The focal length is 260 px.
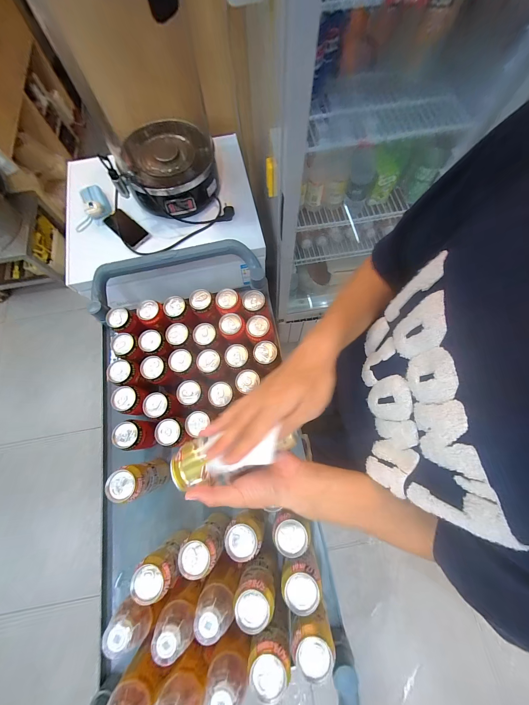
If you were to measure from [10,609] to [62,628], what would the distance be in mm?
295

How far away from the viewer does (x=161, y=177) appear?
0.740m

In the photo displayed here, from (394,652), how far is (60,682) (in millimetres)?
1633

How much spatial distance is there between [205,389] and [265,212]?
0.939 m

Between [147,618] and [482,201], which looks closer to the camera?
[482,201]

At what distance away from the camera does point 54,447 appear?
4.587ft

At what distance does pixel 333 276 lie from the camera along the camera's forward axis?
1.189 meters

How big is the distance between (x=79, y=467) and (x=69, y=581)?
1.732 feet

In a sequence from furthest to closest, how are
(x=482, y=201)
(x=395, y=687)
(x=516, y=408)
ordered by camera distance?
(x=395, y=687) → (x=482, y=201) → (x=516, y=408)

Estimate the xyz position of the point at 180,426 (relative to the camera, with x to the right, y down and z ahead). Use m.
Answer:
(-0.180, 0.160, 0.552)

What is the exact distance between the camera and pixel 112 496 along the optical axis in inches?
17.91

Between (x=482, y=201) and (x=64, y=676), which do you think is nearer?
(x=482, y=201)

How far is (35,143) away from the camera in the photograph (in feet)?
5.005

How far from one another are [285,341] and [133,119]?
1.117m

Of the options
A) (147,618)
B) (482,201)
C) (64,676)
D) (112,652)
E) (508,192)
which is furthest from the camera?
(64,676)

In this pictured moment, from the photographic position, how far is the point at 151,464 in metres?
0.554

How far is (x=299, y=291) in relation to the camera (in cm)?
121.4

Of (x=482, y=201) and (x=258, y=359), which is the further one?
(x=258, y=359)

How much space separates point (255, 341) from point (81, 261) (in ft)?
2.105

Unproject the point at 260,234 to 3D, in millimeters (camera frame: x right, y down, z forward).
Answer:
(-13, -404, 876)

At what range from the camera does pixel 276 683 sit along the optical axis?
371 millimetres

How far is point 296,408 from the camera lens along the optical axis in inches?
11.27

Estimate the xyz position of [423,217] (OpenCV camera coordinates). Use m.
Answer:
(0.196, -0.166, 0.315)
